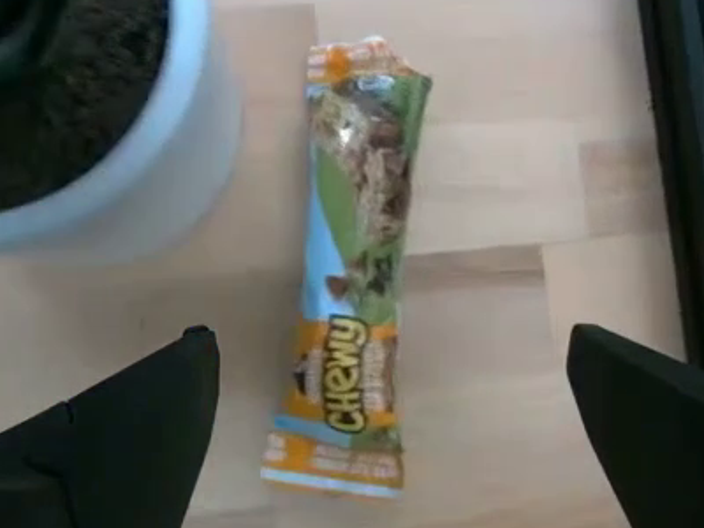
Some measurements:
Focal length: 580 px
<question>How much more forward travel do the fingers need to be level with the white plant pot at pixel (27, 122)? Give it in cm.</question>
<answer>Something like 1.9 cm.</answer>
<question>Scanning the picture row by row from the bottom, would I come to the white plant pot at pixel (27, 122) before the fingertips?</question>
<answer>No.</answer>
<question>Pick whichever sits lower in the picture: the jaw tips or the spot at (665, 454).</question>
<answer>In the picture, the spot at (665, 454) appears lower than the jaw tips.</answer>
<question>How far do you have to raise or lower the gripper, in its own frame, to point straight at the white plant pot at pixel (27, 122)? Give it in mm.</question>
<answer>In the gripper frame, the vertical correction needed to align with the white plant pot at pixel (27, 122) is 42 mm up.</answer>
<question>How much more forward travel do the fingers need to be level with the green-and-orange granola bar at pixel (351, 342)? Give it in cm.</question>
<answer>Something like 5.2 cm.</answer>
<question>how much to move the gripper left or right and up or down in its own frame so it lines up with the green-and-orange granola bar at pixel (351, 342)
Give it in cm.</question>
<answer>Move the gripper 1.2 cm to the left and 2.5 cm down.</answer>
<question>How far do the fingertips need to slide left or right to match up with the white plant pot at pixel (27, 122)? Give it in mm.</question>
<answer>Looks like 75 mm to the left.</answer>
